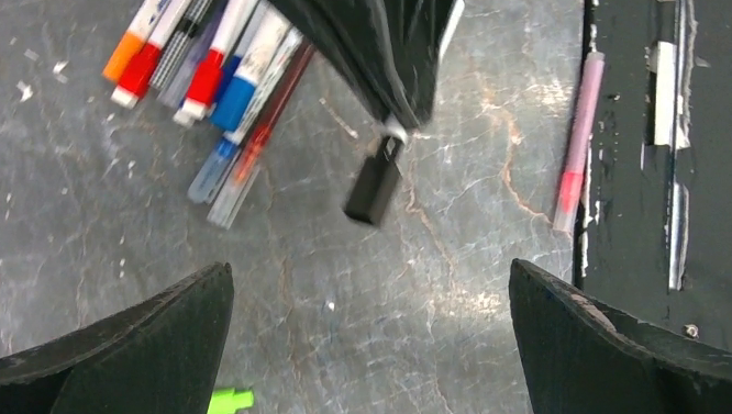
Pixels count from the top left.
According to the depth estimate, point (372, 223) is 168 mm from the camera.
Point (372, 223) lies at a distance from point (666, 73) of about 267 mm.
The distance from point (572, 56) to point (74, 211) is 332 mm.
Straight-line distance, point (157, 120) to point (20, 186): 91 mm.
